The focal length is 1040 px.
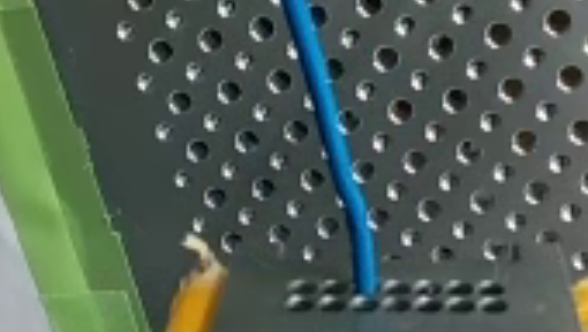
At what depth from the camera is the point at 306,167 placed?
384 mm

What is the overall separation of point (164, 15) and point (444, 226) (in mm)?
126

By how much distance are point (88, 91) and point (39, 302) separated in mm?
103

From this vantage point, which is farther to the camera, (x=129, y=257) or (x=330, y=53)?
(x=129, y=257)

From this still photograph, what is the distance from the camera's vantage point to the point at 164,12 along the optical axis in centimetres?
37.2

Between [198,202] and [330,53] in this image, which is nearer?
[330,53]

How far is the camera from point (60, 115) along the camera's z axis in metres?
0.402

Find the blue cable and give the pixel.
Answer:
(299, 25)

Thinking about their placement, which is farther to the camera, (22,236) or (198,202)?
(22,236)

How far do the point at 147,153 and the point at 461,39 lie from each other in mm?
129

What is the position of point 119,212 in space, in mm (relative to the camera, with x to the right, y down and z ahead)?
(-68, 18, 414)

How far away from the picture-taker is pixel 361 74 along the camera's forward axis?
0.362 metres

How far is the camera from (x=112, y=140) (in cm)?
40.0

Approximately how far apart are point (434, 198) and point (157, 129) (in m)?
0.106

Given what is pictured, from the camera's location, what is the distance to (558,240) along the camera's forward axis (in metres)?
0.371

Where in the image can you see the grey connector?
[392, 312]

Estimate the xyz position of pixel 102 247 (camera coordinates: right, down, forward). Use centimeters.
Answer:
(-7.6, 3.2, 42.3)

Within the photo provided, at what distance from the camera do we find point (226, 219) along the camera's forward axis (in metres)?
0.402

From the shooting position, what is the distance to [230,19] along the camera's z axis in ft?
1.203
